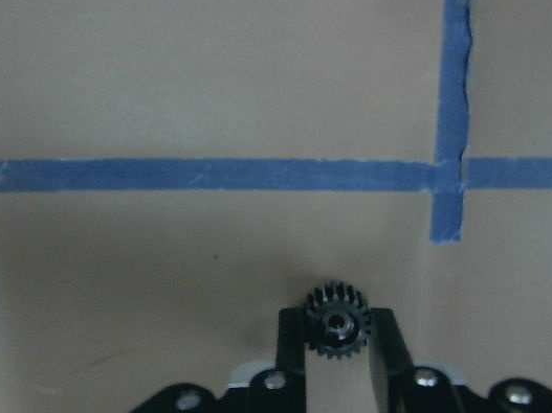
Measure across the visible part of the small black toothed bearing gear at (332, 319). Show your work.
True span ≈ 2.0 cm
Opposite edges: (306, 319), (370, 319)
Apparent span = 370 - 306 = 64 px
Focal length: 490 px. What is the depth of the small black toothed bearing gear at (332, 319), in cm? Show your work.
Distance from the camera = focal length × true span / apparent span = 490 × 2.0 / 64 = 15.3 cm
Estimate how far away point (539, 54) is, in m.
0.15
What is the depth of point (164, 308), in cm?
15.8
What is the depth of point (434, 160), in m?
0.15
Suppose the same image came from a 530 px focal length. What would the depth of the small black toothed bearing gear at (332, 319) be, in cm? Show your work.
Distance from the camera = focal length × true span / apparent span = 530 × 2.0 / 64 = 16.6 cm
